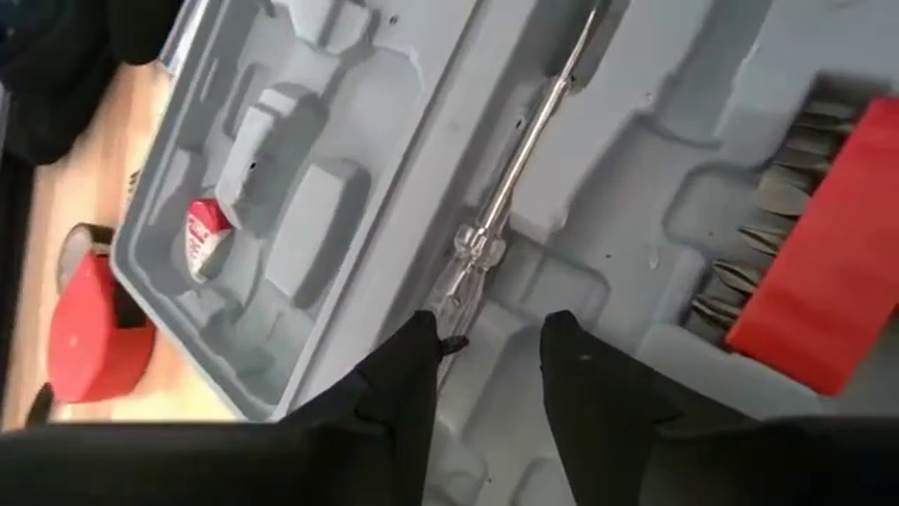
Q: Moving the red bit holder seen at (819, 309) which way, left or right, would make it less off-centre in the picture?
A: Left
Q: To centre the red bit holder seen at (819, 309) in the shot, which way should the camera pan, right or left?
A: Right
